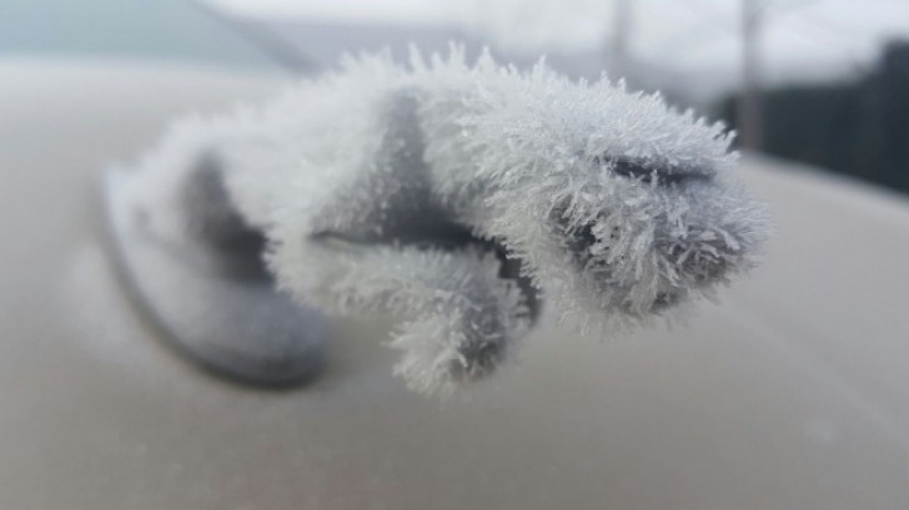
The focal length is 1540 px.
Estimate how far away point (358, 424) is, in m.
0.322
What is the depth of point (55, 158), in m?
0.411
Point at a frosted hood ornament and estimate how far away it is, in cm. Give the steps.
Location: (462, 202)
Opposite edges: (122, 187), (762, 222)
Size in the image = sqrt((762 - 122)**2 + (222 - 187)**2) = 641 px
Physical size ~ 11.5 cm
Distance = focal length * physical size / size in the image = 1540 * 11.5 / 641 = 27.6 cm
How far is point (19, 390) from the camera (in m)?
0.319
